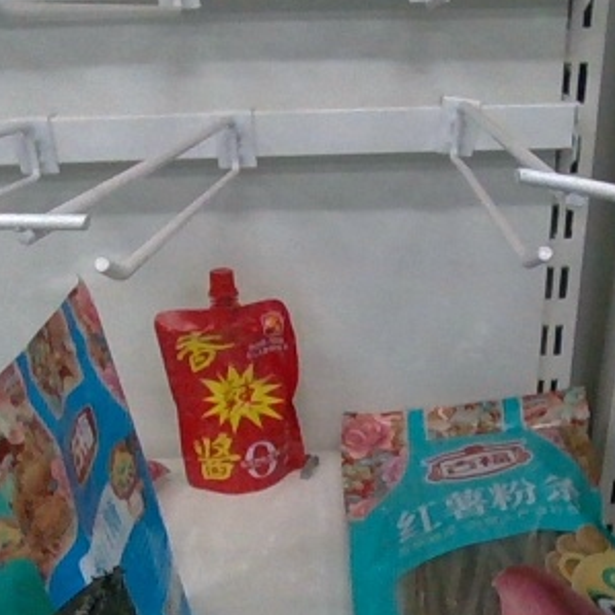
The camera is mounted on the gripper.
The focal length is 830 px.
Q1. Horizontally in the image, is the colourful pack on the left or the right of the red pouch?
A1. Left

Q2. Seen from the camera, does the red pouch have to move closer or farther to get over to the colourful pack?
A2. Closer

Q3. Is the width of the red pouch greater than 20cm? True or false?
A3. False

